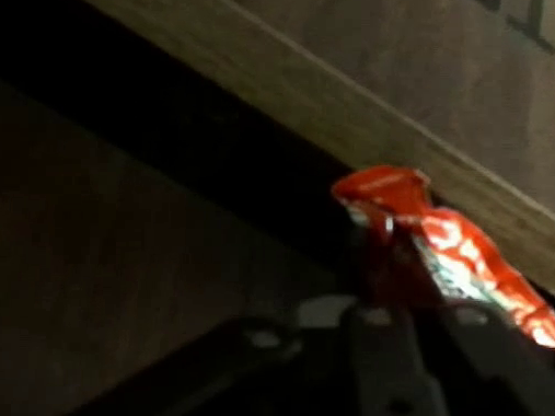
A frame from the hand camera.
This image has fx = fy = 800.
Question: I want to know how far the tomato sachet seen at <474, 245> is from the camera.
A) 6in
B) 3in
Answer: A

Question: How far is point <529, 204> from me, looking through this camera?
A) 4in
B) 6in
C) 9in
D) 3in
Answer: B

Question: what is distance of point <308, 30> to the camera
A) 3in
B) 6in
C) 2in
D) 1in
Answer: B

